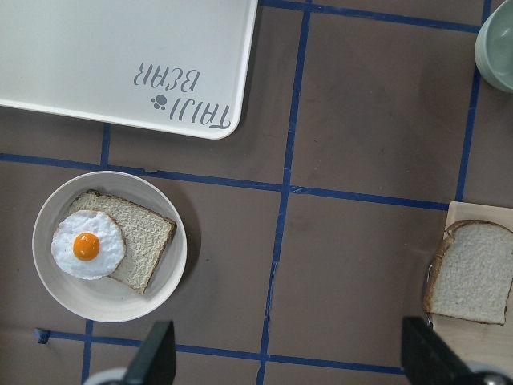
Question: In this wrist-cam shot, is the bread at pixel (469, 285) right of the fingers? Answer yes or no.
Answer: Yes.

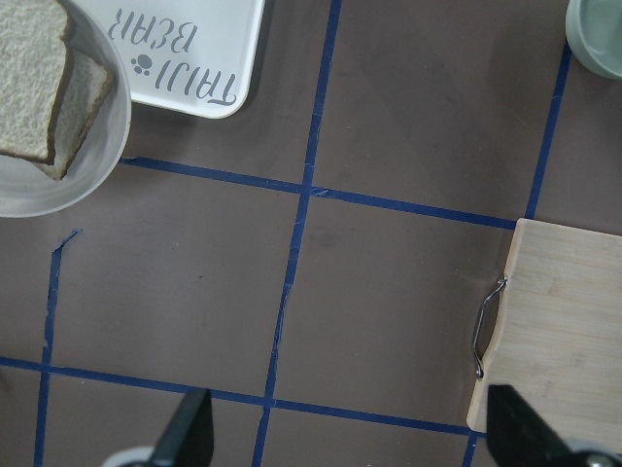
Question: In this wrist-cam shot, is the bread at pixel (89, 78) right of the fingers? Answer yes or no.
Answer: No.

